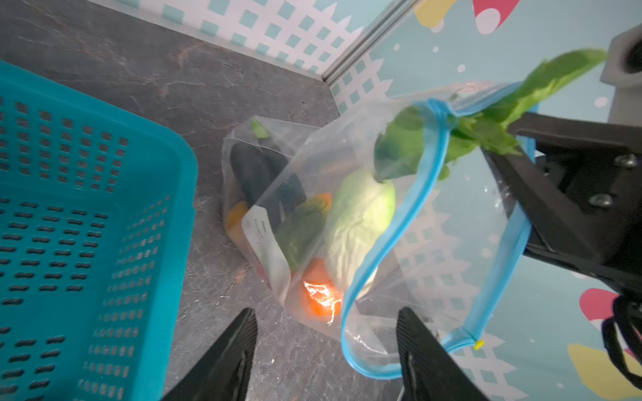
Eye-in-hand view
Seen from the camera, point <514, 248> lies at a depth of 13 cm.
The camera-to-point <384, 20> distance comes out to 57 cm.
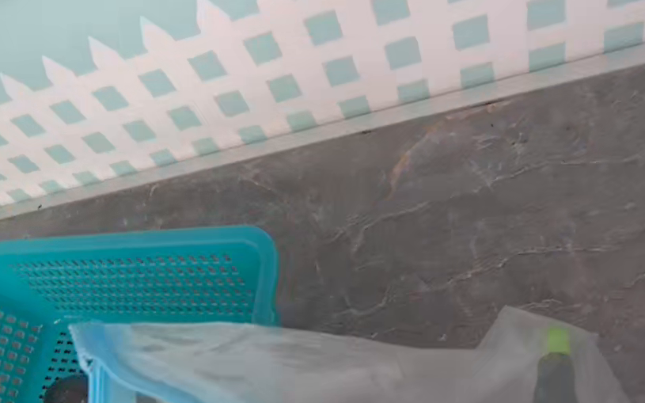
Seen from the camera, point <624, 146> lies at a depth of 43 cm.
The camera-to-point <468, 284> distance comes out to 42 cm.
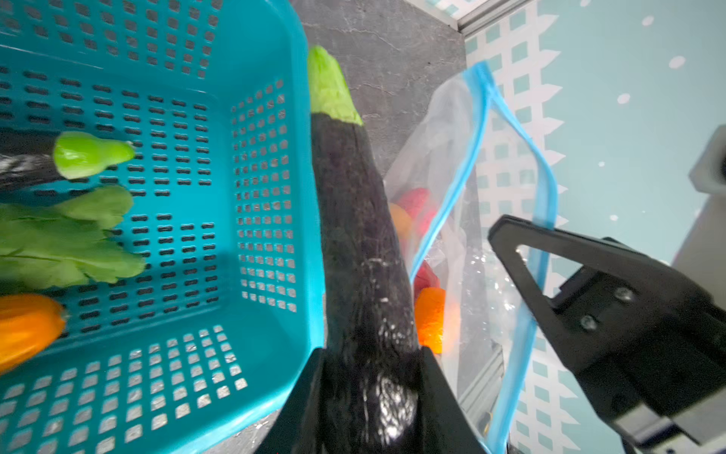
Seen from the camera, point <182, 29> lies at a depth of 17 cm.
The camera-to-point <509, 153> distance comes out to 57 cm.
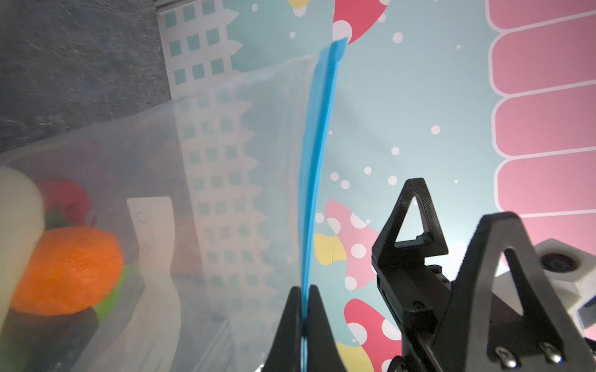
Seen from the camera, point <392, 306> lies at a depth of 17 cm.
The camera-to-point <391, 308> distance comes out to 17 cm.
